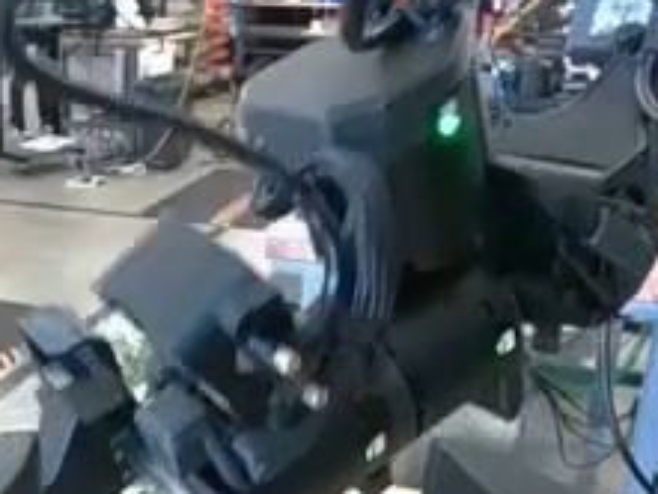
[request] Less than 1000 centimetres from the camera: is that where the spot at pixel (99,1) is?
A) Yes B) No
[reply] A
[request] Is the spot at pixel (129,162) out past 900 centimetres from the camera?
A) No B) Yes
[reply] A
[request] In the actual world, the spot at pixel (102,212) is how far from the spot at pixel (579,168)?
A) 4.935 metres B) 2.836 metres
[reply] A
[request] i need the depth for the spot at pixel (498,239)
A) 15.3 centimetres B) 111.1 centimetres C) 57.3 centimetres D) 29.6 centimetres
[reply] D
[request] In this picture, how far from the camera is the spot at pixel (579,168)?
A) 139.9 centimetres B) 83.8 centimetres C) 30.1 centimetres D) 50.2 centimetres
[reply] C
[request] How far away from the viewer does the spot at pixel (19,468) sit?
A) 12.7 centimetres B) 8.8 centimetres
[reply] B
